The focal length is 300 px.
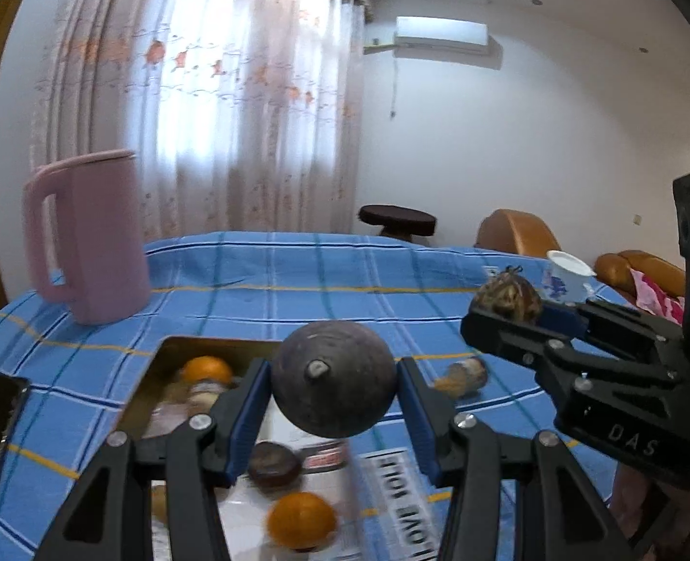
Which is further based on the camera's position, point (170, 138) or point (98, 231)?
point (170, 138)

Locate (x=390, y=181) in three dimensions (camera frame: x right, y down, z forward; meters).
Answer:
(0.413, -0.888, 2.529)

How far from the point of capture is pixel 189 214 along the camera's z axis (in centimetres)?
111.7

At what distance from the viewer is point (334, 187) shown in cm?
224.4

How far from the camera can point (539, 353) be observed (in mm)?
96

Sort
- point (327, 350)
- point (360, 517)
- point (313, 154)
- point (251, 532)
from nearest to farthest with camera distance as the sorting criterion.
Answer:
point (327, 350)
point (251, 532)
point (360, 517)
point (313, 154)

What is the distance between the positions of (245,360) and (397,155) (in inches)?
100.52

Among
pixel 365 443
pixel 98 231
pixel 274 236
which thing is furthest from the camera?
pixel 274 236

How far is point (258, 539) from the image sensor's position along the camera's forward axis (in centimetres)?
11.6

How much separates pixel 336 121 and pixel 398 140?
66.4 cm

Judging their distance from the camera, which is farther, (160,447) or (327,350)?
(327,350)

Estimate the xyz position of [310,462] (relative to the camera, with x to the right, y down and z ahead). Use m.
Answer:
(-0.023, 0.125, 0.176)

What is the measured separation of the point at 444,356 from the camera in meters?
0.310

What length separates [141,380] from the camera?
166 millimetres

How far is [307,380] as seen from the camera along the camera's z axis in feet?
0.301

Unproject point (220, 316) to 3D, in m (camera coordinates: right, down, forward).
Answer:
(-0.152, 0.044, 0.338)

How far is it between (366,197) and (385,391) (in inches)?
104.70

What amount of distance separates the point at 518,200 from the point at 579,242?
2.389ft

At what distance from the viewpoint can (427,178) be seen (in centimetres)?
242.1

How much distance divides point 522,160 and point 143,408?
2.772 metres

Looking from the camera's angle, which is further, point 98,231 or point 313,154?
point 313,154

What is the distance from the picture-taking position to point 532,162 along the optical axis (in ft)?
6.662

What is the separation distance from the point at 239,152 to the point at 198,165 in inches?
10.51
